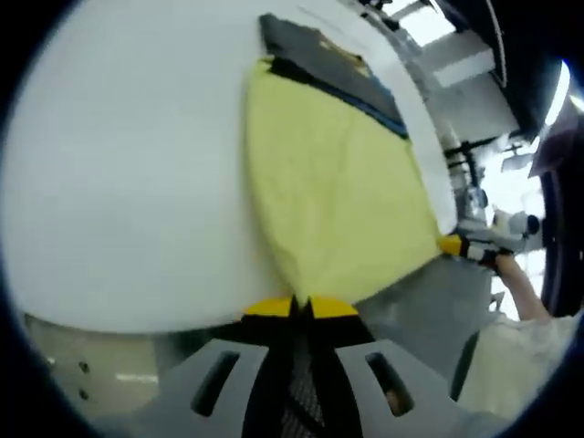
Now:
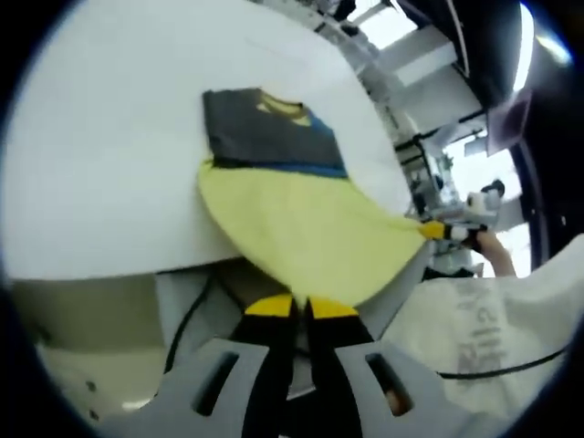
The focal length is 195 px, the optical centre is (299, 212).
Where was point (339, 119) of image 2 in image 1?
[404, 112]
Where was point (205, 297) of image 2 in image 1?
hidden
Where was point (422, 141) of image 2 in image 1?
[472, 151]
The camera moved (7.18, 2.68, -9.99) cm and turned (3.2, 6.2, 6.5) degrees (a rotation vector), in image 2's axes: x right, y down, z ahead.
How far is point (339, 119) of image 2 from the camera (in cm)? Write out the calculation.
Match in image 1: (404, 112)
Lens distortion: too large to triangulate
Depth ≈ 54.8 cm
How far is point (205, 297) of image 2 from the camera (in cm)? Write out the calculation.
Match in image 1: hidden, so can't triangulate
Depth ≈ 19.6 cm
